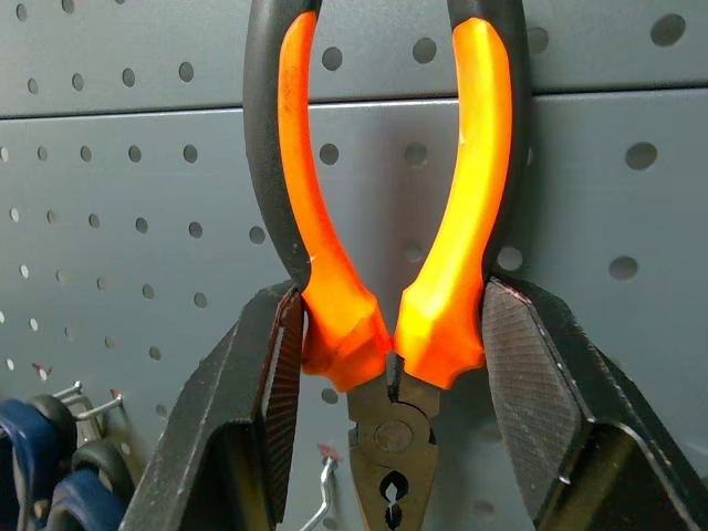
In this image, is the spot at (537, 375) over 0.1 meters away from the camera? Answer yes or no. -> No.
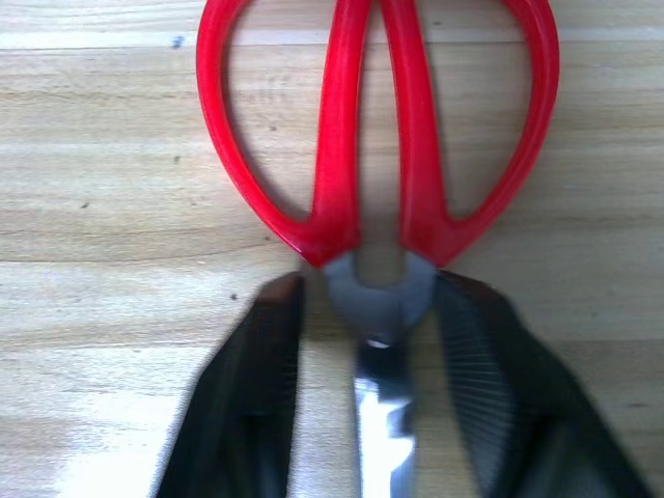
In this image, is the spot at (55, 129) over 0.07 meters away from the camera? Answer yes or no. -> Yes.
